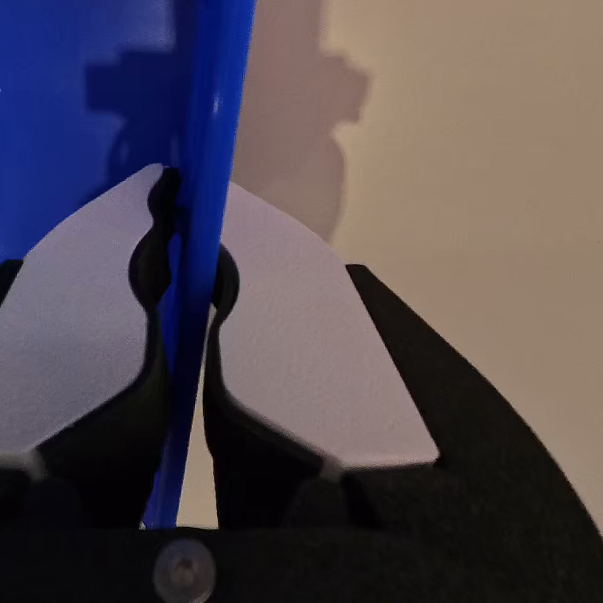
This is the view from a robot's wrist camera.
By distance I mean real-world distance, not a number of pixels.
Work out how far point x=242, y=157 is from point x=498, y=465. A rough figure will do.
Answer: Roughly 13 cm.
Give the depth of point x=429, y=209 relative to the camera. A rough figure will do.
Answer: Roughly 20 cm.
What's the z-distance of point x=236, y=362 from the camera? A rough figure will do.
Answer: Roughly 8 cm.
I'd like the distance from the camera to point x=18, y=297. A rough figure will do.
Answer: Roughly 8 cm.
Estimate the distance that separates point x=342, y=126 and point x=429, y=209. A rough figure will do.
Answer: Roughly 5 cm.
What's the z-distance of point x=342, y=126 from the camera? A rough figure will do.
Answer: Roughly 17 cm.
